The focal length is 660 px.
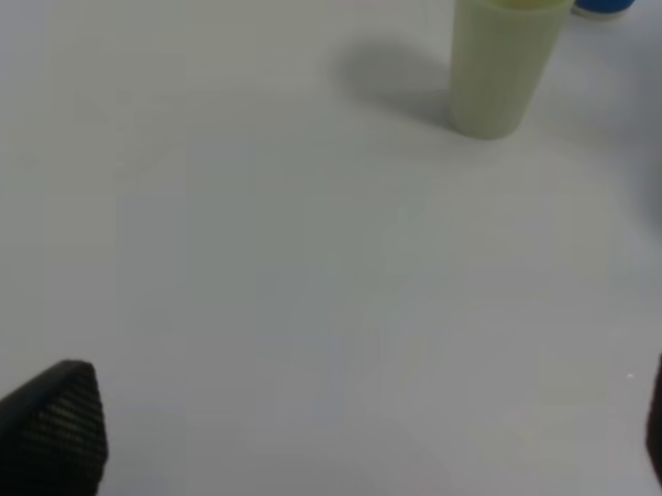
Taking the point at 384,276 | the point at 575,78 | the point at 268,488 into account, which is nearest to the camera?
the point at 268,488

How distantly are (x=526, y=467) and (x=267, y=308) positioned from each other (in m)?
0.157

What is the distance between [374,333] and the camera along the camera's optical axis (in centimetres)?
36.5

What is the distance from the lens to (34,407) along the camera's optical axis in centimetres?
10.6

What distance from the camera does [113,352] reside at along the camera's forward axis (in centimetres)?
35.6

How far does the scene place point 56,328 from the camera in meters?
0.365

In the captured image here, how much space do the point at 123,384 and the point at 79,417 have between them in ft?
0.780

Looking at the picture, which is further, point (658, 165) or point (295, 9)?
point (295, 9)

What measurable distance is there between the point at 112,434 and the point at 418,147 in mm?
262

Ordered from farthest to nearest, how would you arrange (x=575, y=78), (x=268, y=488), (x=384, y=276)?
(x=575, y=78)
(x=384, y=276)
(x=268, y=488)

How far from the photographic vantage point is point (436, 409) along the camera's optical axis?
1.109ft

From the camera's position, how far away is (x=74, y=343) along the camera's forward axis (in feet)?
1.179

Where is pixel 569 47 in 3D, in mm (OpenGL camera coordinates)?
(183, 154, -518)

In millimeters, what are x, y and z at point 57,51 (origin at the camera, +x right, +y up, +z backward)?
(-207, 149, -512)

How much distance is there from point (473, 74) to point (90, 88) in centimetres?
27.2

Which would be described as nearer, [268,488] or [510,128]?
[268,488]

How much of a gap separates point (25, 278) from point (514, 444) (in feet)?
0.924

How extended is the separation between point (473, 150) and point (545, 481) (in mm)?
222

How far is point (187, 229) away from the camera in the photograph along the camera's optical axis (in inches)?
16.13

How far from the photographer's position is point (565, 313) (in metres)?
0.374

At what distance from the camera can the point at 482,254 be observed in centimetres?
39.9

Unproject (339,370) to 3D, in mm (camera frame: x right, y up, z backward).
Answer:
(4, -64, -351)

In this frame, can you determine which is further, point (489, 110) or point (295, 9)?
point (295, 9)
